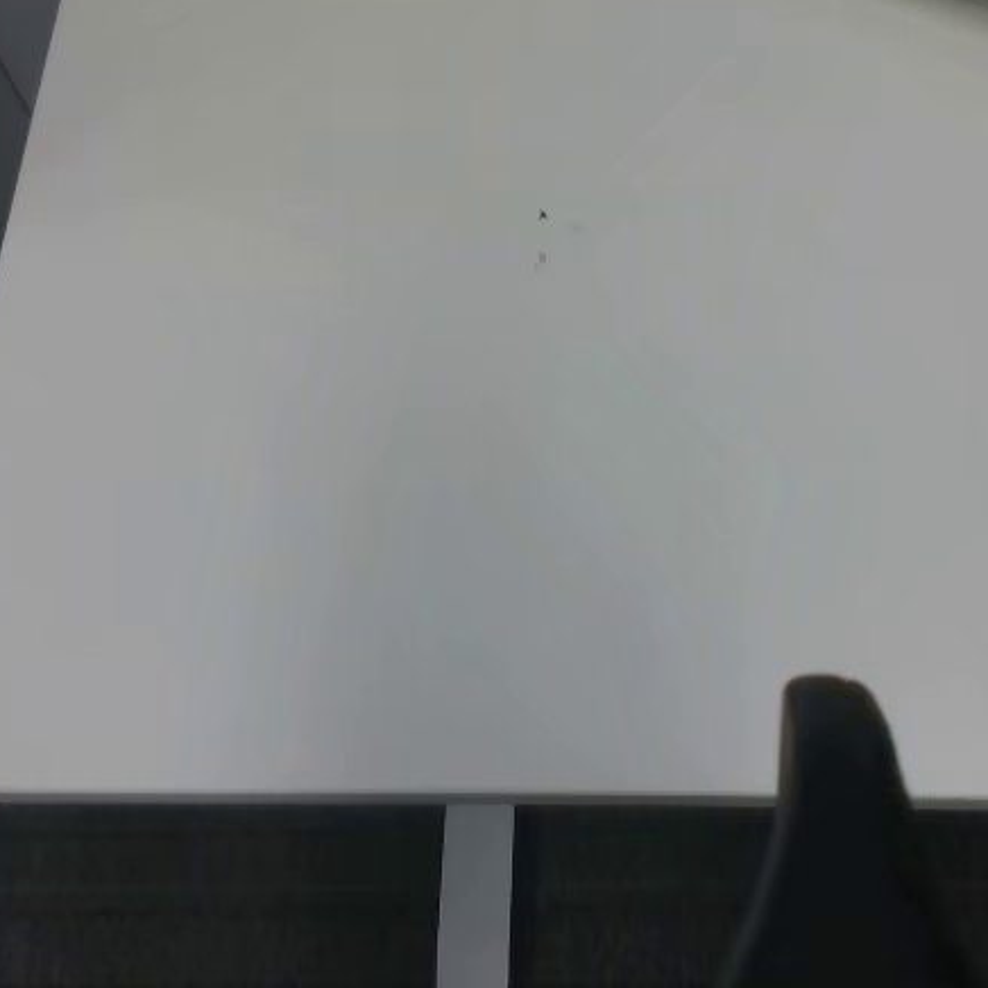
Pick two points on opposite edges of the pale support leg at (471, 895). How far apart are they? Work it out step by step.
Real size ≈ 6.8 cm
Edge pixels: (439, 895), (512, 897)
Apparent size = √((512 − 439)² + (897 − 895)²) = 73 px
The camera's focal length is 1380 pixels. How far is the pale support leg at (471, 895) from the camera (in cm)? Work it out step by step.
Depth = focal length × real size / apparent size = 1380 × 6.8 / 73 = 128.5 cm
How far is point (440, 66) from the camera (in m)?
0.611
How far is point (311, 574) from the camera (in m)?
0.508
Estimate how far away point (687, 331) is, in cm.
54.9
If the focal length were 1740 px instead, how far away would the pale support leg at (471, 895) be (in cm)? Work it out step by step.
Depth = focal length × real size / apparent size = 1740 × 6.8 / 73 = 162.1 cm
